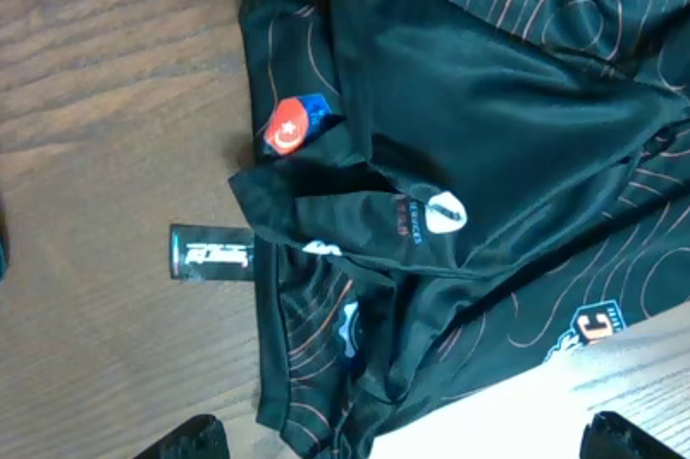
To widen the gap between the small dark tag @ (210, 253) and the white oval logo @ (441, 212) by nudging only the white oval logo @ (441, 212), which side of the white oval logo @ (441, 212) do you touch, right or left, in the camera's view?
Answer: left
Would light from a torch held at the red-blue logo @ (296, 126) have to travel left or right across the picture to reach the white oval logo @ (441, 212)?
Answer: right
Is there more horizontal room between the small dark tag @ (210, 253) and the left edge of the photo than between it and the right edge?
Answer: no
